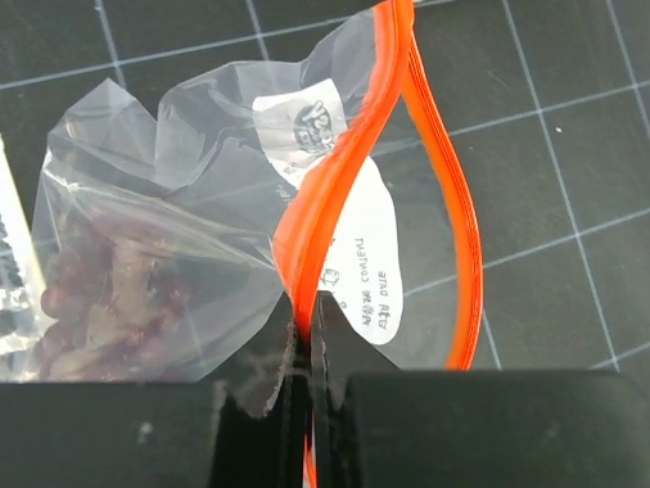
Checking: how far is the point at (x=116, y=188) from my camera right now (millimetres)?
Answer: 337
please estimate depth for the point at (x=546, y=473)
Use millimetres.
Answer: 31
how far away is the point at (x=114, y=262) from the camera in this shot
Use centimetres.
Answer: 33.3
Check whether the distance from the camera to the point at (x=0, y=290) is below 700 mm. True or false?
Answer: True
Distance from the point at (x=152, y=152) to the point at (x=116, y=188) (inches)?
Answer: 1.4
